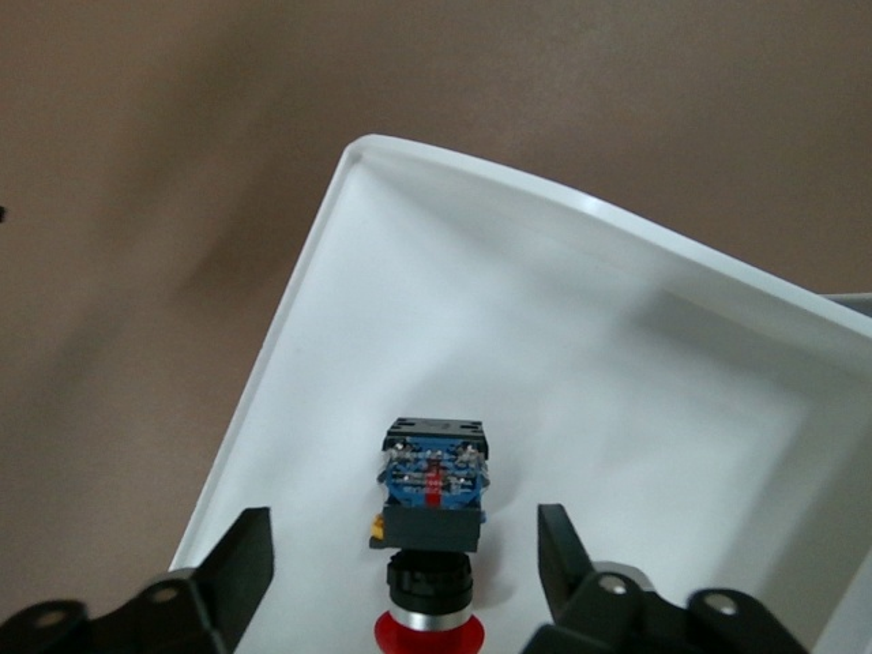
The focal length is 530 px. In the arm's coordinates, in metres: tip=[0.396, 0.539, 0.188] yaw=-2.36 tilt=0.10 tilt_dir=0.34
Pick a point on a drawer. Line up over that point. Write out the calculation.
Drawer: pixel (572, 327)
Spot straight below the gripper: (405, 517)
Offset right in the picture ≈ 0.060 m
Offset up in the picture ≈ 0.056 m
Picture right, in the arm's axes = (cos(yaw), sin(yaw)) = (cos(-2.36), sin(-2.36)) = (-0.710, -0.704)
Picture up, in the arm's axes = (-sin(yaw), cos(yaw)) = (0.704, -0.710)
Move = offset right × picture right + offset up × picture up = 0.060 × (-0.710, -0.704) + 0.056 × (0.704, -0.710) = (-0.003, -0.082) m
Target = tip + move = (0.396, 0.539) + (-0.003, -0.082) = (0.393, 0.457) m
Distance to move = √((-0.003)² + (-0.082)²) = 0.082 m
Lined up to begin with (within 0.02 m)? 0.082 ≥ 0.02, so no
